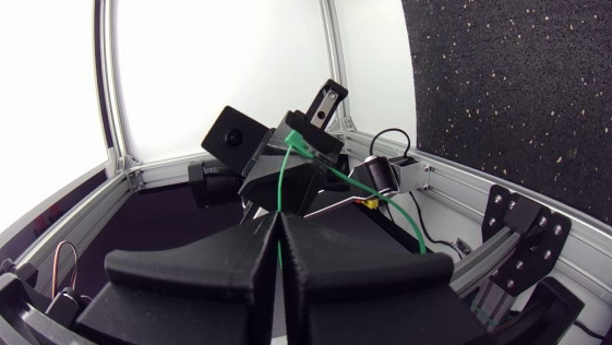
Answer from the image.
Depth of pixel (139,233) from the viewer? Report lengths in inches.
86.0 inches from the camera.
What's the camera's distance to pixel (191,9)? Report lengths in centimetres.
Its depth is about 59.4 centimetres.
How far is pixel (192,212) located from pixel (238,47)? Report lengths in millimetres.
2413 millimetres or so.
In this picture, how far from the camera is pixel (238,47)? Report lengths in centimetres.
Depth: 68.2 centimetres.
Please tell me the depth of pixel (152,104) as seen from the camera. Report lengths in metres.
The depth is 0.646 metres.
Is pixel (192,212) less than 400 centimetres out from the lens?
Yes.
